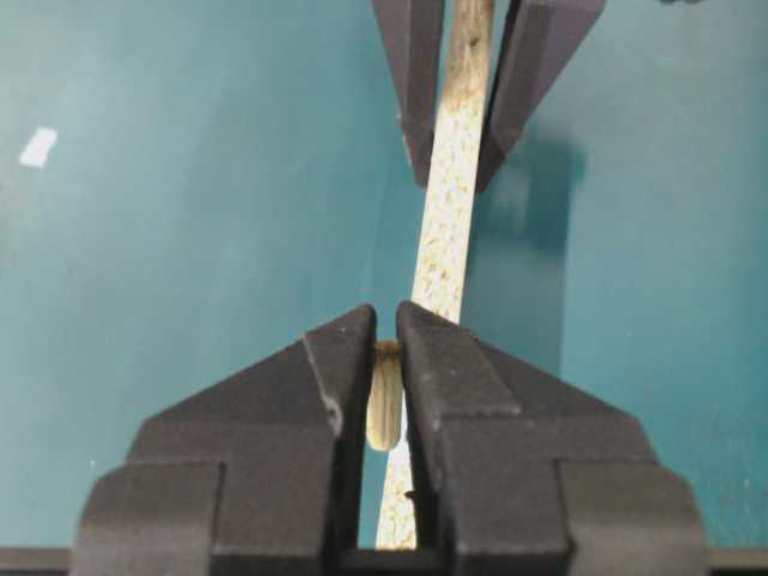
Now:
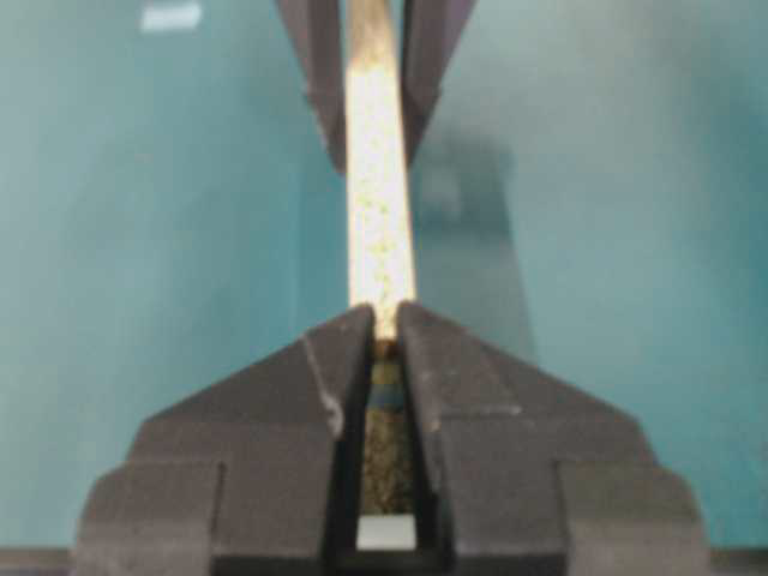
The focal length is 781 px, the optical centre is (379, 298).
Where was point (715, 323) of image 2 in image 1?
[669, 436]
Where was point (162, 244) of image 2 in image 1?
[234, 303]
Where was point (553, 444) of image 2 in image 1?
on the gripper
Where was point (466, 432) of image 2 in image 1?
on the gripper
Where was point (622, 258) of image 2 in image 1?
[606, 365]
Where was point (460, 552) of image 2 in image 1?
on the gripper
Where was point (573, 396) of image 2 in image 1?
on the gripper
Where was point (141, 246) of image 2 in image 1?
[216, 303]
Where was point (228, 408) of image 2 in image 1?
on the gripper
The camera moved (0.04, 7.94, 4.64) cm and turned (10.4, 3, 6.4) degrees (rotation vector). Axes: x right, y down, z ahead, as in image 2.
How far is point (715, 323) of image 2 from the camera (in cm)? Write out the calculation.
Match in image 1: (669, 436)
Lens distortion: small
Without the rotation = (669, 436) rotated by (-10.4, -3, -6.4) degrees = (657, 552)
Disparity in y = 552 - 323 = 229 px
Pixels from centre = 552 - 298 = 254 px
Depth = (focal length * move down - pixels from centre * move ahead) / disparity = (781 * 7.94 - 254 * 4.64) / 229 = (6201.14 - 1178.56) / 229 = 5022.58 / 229 = 21.9 cm
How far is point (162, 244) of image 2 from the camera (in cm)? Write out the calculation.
Match in image 1: (234, 303)
Lens distortion: small
Without the rotation = (234, 303) rotated by (-10.4, -3, -6.4) degrees = (197, 466)
Disparity in y = 466 - 244 = 222 px
Pixels from centre = 466 - 298 = 168 px
Depth = (focal length * move down - pixels from centre * move ahead) / disparity = (781 * 7.94 - 168 * 4.64) / 222 = (6201.14 - 779.52) / 222 = 5421.62 / 222 = 24.4 cm
